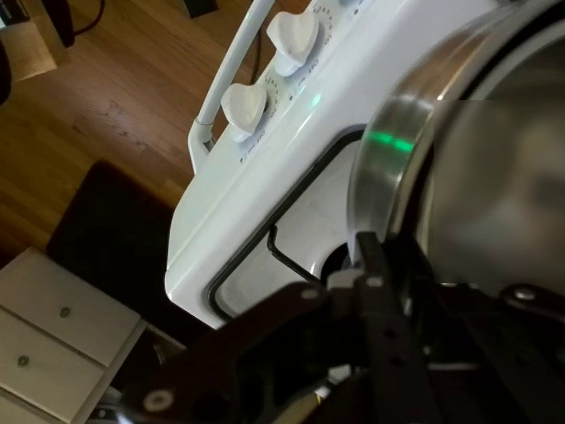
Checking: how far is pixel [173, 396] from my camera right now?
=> Around 3.4 in.
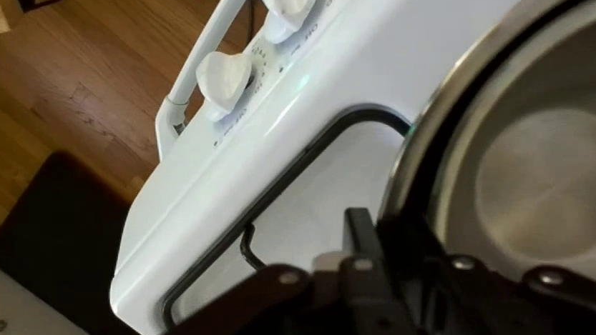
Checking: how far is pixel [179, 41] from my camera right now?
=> Around 50.5 in.
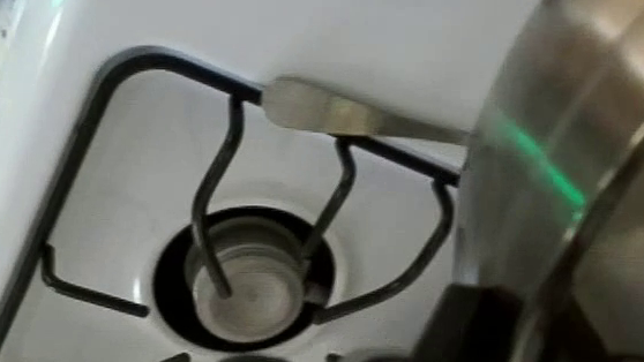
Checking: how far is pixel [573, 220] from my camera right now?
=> Around 5.2 in.
